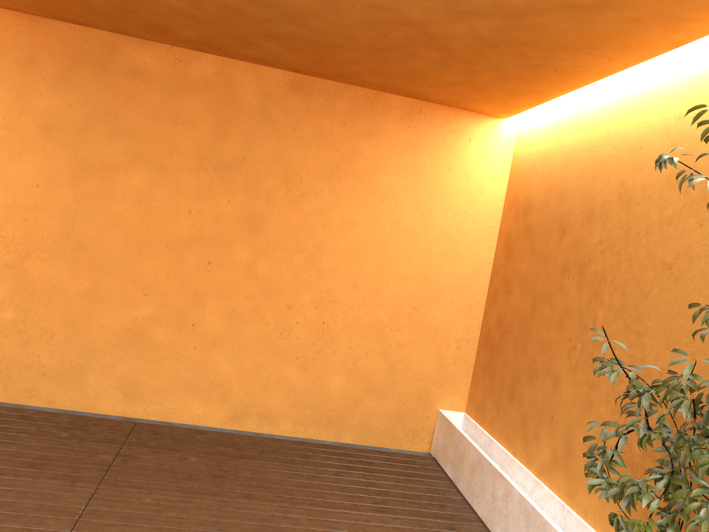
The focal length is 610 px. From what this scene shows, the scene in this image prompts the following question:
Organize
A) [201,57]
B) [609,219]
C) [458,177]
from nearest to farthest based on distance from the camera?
1. [609,219]
2. [201,57]
3. [458,177]

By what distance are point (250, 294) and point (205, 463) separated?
55.0 inches

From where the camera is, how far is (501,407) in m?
4.76

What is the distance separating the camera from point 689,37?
3001mm

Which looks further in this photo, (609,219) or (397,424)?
(397,424)

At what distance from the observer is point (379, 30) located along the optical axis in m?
3.69

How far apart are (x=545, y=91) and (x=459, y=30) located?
1.17 metres

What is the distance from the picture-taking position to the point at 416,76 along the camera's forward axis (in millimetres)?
4514

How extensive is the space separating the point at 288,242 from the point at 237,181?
0.64 meters

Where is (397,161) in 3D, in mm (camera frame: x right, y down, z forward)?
(367, -889, 5205)

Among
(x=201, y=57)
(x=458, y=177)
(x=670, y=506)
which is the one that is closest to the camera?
(x=670, y=506)

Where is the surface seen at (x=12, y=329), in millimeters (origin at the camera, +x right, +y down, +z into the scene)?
(-2679, 497, 4814)

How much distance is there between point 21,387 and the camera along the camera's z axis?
4.85 meters

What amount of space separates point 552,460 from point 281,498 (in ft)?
5.76

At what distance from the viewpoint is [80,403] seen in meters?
4.94

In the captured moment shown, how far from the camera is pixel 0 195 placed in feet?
15.5

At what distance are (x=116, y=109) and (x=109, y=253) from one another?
1129mm

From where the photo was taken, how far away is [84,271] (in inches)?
192

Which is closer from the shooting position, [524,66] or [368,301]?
[524,66]

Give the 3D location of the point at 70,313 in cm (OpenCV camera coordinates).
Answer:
(-225, 38, 488)

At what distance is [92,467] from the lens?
3.95 metres

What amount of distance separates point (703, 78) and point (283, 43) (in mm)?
2610
